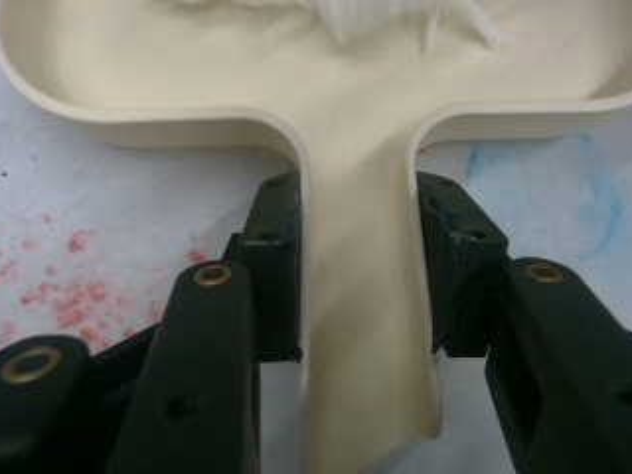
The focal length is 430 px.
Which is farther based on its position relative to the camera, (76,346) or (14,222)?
(14,222)

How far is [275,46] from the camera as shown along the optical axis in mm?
120

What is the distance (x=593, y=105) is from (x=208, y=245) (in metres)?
0.099

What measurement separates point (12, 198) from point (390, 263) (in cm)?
10.3

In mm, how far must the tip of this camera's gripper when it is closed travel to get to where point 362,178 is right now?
10

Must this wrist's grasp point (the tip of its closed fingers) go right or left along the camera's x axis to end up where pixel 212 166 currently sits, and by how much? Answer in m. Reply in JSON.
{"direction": "left", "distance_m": 0.038}

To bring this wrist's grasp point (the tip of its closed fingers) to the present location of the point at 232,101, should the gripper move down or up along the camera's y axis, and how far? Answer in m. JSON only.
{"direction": "up", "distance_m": 0.032}

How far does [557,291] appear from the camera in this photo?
0.062 m

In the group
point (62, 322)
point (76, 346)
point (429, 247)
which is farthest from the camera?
point (62, 322)

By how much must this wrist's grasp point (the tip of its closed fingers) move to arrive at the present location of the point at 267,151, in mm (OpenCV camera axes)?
(-22, -18, 6)

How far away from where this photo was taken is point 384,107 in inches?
4.45

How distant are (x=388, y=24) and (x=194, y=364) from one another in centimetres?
10.9

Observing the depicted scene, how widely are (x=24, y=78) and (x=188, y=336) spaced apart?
0.261 feet

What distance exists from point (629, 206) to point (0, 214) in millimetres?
175

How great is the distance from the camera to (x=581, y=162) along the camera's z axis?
0.122m

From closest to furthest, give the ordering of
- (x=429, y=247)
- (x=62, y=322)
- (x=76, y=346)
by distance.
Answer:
1. (x=76, y=346)
2. (x=429, y=247)
3. (x=62, y=322)

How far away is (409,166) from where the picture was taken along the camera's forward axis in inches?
3.67

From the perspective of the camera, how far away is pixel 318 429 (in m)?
0.090

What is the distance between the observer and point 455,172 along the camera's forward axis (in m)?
0.120

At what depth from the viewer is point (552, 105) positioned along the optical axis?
0.298 feet

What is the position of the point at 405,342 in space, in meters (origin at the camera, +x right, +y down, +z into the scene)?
(0.020, 0.023, 0.092)

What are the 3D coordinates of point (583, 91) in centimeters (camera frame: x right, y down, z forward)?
(7.3, -4.0, 11.3)

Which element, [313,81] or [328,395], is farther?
[313,81]

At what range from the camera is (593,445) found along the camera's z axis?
43mm

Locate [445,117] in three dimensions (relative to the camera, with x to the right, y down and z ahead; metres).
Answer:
(0.029, -0.026, 0.094)

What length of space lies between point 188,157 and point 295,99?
0.034m

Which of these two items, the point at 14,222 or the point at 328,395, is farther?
the point at 14,222
